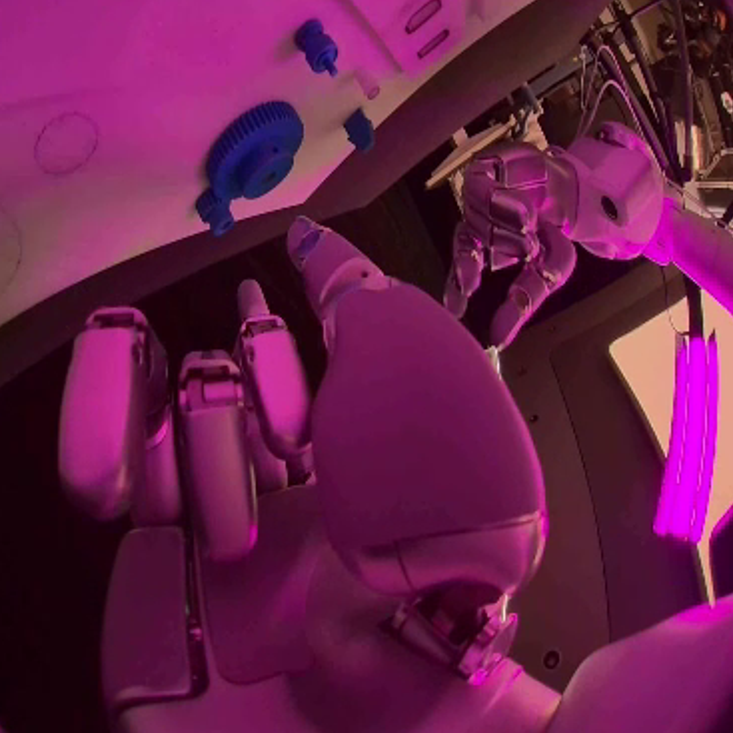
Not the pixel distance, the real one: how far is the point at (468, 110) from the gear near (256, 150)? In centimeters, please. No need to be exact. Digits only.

43

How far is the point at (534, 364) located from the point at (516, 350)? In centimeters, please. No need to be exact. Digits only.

34

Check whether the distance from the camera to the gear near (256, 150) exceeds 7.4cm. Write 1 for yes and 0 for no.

1

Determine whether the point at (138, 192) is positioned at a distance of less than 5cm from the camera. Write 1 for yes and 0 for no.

0

